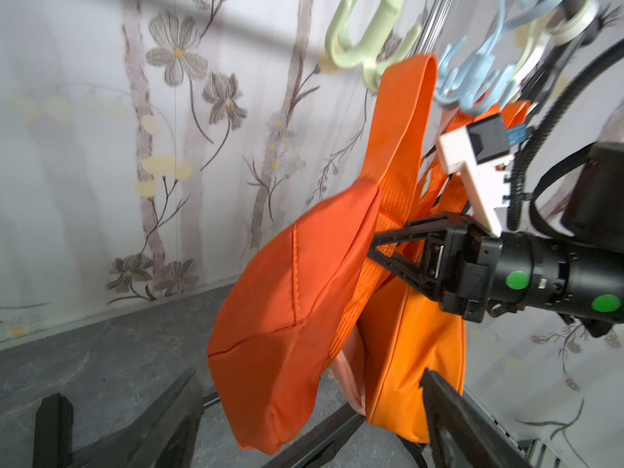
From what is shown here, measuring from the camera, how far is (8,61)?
327 millimetres

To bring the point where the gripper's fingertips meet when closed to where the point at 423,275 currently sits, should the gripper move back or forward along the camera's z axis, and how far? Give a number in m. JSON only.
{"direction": "forward", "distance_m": 0.129}

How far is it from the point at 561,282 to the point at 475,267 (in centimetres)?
6.6

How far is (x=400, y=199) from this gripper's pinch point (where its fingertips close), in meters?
0.158

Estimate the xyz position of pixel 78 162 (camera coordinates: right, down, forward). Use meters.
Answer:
(-0.385, -0.112, 0.431)

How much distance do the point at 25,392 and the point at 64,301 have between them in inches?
6.24

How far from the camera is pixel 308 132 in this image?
692 millimetres

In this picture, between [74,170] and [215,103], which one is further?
[215,103]

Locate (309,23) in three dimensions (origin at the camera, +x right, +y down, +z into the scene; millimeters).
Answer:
(-6, -404, 531)

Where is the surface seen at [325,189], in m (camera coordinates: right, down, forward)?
(0.045, -0.136, 0.849)

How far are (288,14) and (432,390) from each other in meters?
0.612

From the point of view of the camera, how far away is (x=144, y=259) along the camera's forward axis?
600 millimetres

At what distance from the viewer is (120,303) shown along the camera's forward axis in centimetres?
59.3

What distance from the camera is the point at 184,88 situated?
46.5 cm

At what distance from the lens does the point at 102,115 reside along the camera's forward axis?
415 mm

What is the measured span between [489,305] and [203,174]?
0.561m

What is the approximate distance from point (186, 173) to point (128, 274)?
255 millimetres

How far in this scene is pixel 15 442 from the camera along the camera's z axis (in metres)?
0.384

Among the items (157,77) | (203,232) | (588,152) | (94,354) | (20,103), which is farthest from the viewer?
(203,232)

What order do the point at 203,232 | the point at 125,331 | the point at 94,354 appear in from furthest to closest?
the point at 203,232 → the point at 125,331 → the point at 94,354

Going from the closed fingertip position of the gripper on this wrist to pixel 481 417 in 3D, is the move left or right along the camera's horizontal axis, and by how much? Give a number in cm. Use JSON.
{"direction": "right", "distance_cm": 4.5}

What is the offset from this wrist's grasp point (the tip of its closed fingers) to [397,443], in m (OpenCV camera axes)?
(0.178, 0.358, 0.452)

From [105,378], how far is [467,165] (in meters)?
0.639

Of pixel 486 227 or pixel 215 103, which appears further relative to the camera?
pixel 215 103

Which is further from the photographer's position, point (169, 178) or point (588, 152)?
point (169, 178)

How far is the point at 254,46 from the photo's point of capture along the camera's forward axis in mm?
496

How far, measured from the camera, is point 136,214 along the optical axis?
539 millimetres
